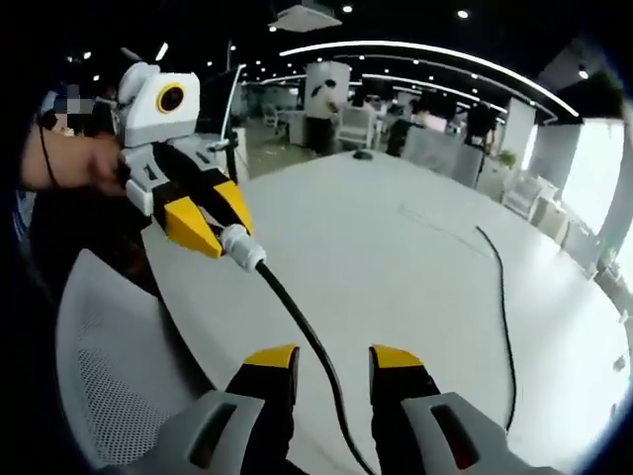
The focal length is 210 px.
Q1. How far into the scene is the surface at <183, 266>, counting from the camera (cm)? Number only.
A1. 32.4

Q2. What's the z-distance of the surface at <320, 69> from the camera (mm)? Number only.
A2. 3762

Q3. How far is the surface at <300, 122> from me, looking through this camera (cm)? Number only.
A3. 344.7

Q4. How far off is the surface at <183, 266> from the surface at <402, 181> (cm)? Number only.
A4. 76.0

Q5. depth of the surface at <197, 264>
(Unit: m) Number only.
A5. 0.334

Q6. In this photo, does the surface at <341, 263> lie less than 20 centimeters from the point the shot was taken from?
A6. no

